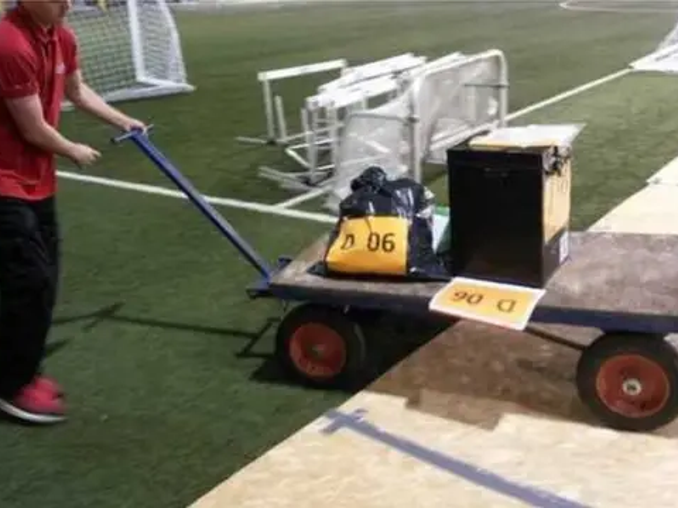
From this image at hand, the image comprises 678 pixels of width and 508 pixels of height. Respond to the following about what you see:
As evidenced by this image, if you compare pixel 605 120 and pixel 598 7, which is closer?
pixel 605 120

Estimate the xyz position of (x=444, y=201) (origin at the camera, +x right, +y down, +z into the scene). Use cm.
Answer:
(54, -27, 510)

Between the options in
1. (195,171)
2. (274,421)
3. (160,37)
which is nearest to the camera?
(274,421)

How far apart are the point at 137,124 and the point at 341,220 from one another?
0.74 m

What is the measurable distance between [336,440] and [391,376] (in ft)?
1.38

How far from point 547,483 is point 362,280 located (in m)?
0.83

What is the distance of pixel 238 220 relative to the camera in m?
4.91

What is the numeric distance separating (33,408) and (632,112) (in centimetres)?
556

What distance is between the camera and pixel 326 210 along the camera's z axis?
499cm

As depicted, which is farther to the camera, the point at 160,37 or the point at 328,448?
the point at 160,37

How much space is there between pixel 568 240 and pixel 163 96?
6.51m

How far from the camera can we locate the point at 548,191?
113 inches

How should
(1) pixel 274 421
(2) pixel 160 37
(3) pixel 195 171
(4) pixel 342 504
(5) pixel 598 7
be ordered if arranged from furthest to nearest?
1. (5) pixel 598 7
2. (2) pixel 160 37
3. (3) pixel 195 171
4. (1) pixel 274 421
5. (4) pixel 342 504

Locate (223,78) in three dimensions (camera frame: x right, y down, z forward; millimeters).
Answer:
(-1216, -1857, 10510)

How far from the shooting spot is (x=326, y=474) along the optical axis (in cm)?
262

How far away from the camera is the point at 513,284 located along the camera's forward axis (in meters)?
2.90

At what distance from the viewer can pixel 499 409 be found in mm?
2917

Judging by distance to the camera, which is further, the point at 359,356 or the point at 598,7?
the point at 598,7

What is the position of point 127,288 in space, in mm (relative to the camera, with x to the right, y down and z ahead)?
(-864, 142, 4072)

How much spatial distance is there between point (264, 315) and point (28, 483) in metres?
1.26

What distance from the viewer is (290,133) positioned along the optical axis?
731cm

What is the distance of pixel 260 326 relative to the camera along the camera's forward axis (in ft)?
11.8

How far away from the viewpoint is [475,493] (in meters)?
2.52
